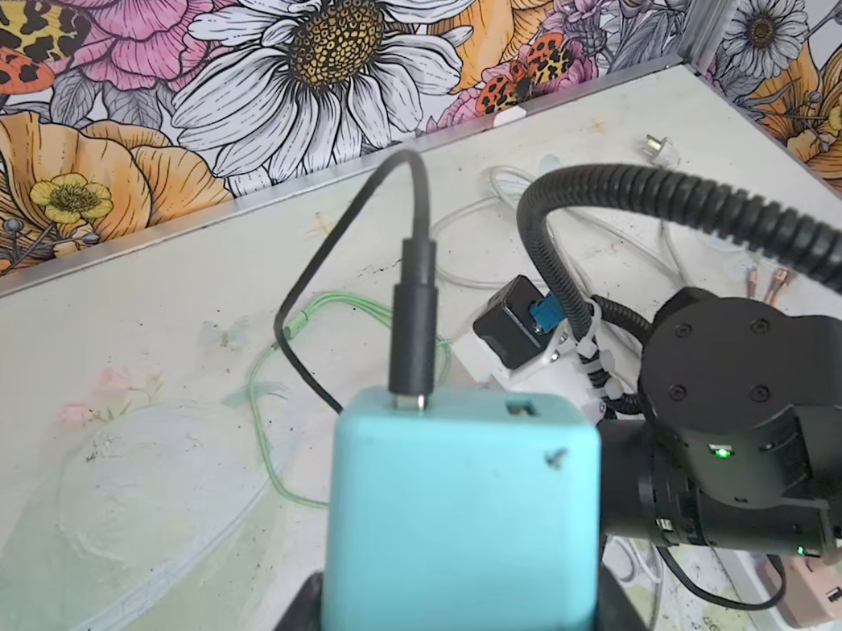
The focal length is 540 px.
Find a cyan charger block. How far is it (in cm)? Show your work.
Location: (464, 516)
Edge pixels: (329, 520), (598, 533)
Apparent span = √((598 − 329)² + (533 − 520)²) = 269 px
True span ≈ 4.0 cm
Distance = focal length × true span / apparent span = 540 × 4.0 / 269 = 8.0 cm
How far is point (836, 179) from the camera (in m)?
0.74
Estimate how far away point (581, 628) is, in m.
0.08
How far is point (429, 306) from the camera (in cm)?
9.0
